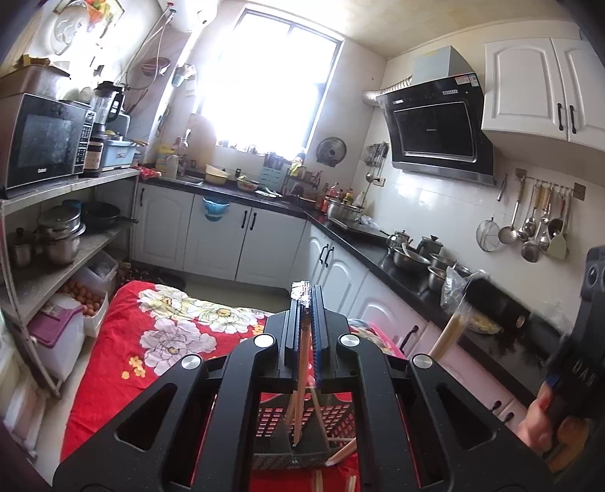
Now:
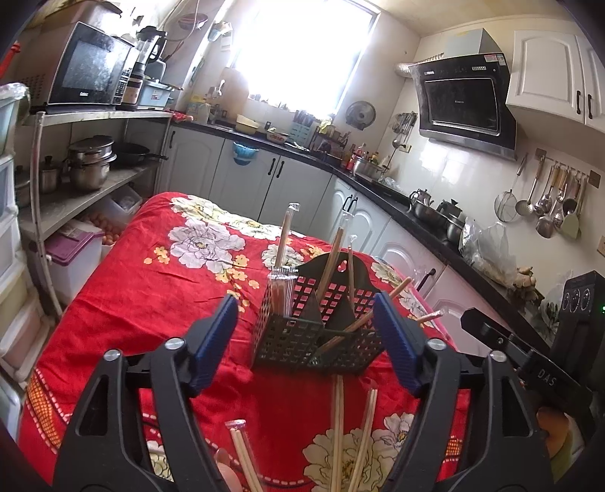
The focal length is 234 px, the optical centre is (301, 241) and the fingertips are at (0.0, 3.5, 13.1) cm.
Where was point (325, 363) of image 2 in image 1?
[305, 464]
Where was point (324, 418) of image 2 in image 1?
out of view
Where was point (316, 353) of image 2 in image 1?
[295, 458]
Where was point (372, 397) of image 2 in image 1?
[351, 483]
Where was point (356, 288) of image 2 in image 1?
[324, 407]
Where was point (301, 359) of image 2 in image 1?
[279, 466]
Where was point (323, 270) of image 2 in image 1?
[288, 401]
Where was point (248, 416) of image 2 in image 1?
out of view
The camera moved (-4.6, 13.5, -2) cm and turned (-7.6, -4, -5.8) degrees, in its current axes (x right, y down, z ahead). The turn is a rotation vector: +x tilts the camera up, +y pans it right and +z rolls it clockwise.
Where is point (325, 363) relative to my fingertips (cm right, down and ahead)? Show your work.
In image 1: (305, 464)
Lens distortion: too large to triangulate
Depth by eye ≈ 29.2 cm
Right of the camera ≈ 3.3 cm
Down from the camera ≈ 17.0 cm
Offset = (right, down, depth) - fingertips = (3.3, 17.0, 29.2) - (0.0, 3.5, 13.1) = (3.3, 13.5, 16.1) cm
Between the fingers? no
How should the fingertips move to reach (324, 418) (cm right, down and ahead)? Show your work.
In image 1: out of view, so can't triangulate
Depth by eye ≈ 22.8 cm
Right of the camera ≈ 2.9 cm
Down from the camera ≈ 21.9 cm
Offset = (right, down, depth) - fingertips = (2.9, 21.9, 22.8) - (0.0, 3.5, 13.1) = (2.9, 18.4, 9.7) cm
Between the fingers? no
